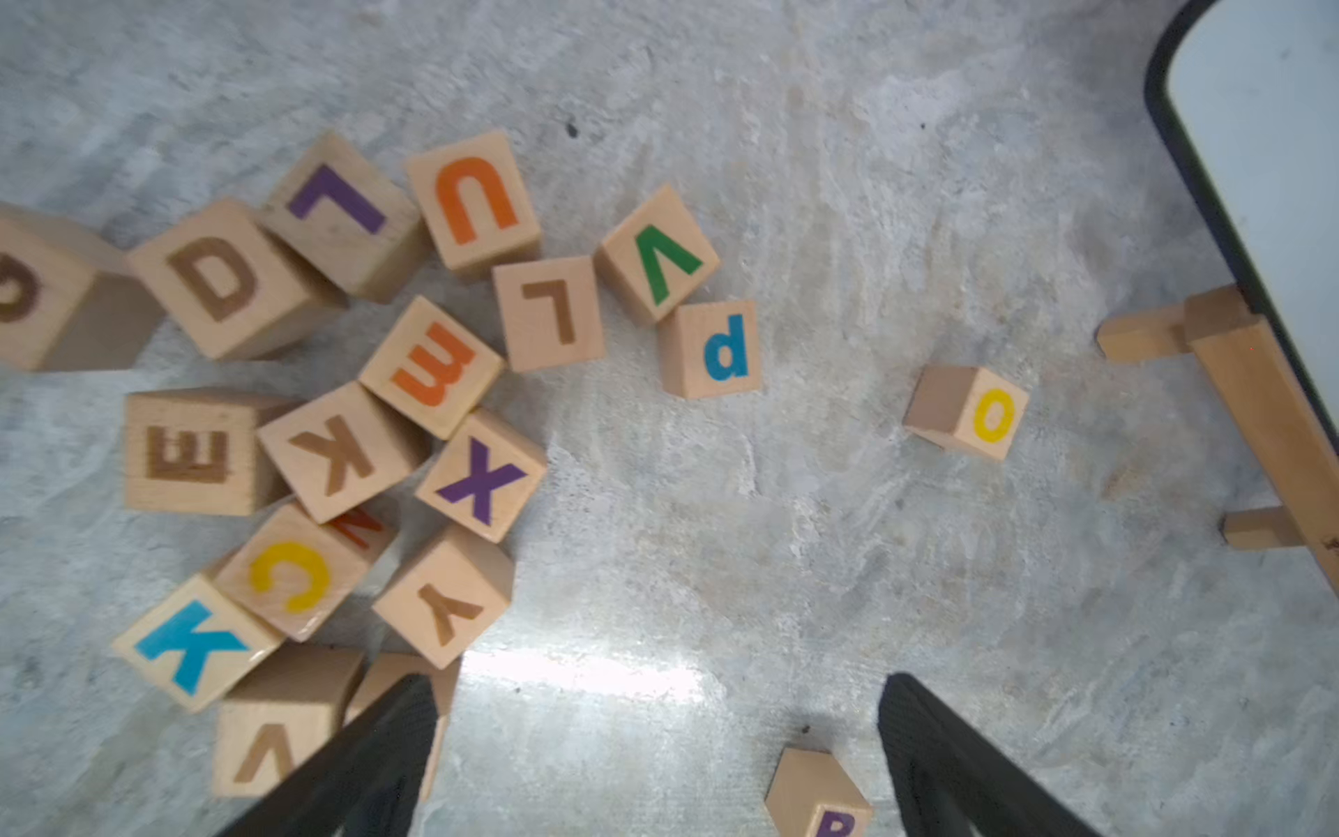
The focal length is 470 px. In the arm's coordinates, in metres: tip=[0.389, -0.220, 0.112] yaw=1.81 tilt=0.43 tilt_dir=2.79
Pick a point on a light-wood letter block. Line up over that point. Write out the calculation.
Light-wood letter block: pixel (969, 405)
Where the gripper would land: (599, 532)
Gap right in the picture ≈ 0.146 m
Gap up in the picture ≈ 0.047 m
Picture right, in the arm's axes = (cos(yaw), sin(yaw)) = (cos(1.81), sin(1.81)) = (-0.237, 0.972)
Picture up, in the arm's axes = (-sin(yaw), cos(yaw)) = (-0.972, -0.237)
Move = gap right × picture right + gap up × picture up = 0.146 × (-0.237, 0.972) + 0.047 × (-0.972, -0.237) = (-0.080, 0.131) m
New position = tip + move = (0.389, -0.220) + (-0.080, 0.131) = (0.309, -0.089) m
Distance to move = √((-0.080)² + 0.131²) = 0.153 m
Already lined up (within 0.02 m)? 0.153 ≥ 0.02, so no
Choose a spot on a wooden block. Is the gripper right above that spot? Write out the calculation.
Wooden block: pixel (234, 286)
Where the gripper would land: (599, 532)
Gap right in the picture ≈ -0.100 m
Gap up in the picture ≈ 0.082 m
Picture right, in the arm's axes = (cos(yaw), sin(yaw)) = (cos(1.81), sin(1.81)) = (-0.237, 0.972)
Picture up, in the arm's axes = (-sin(yaw), cos(yaw)) = (-0.972, -0.237)
Move = gap right × picture right + gap up × picture up = -0.100 × (-0.237, 0.972) + 0.082 × (-0.972, -0.237) = (-0.056, -0.117) m
New position = tip + move = (0.389, -0.220) + (-0.056, -0.117) = (0.333, -0.337) m
Distance to move = √((-0.056)² + (-0.117)²) = 0.130 m
Lined up (within 0.02 m)? 0.130 ≥ 0.02, so no
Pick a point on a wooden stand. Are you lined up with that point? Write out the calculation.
Wooden stand: pixel (1215, 329)
Where the gripper would land: (599, 532)
Gap right in the picture ≈ 0.241 m
Gap up in the picture ≈ 0.075 m
Picture right, in the arm's axes = (cos(yaw), sin(yaw)) = (cos(1.81), sin(1.81)) = (-0.237, 0.972)
Picture up, in the arm's axes = (-sin(yaw), cos(yaw)) = (-0.972, -0.237)
Move = gap right × picture right + gap up × picture up = 0.241 × (-0.237, 0.972) + 0.075 × (-0.972, -0.237) = (-0.130, 0.216) m
New position = tip + move = (0.389, -0.220) + (-0.130, 0.216) = (0.259, -0.004) m
Distance to move = √((-0.130)² + 0.216²) = 0.252 m
Lined up (within 0.02 m)? 0.252 ≥ 0.02, so no
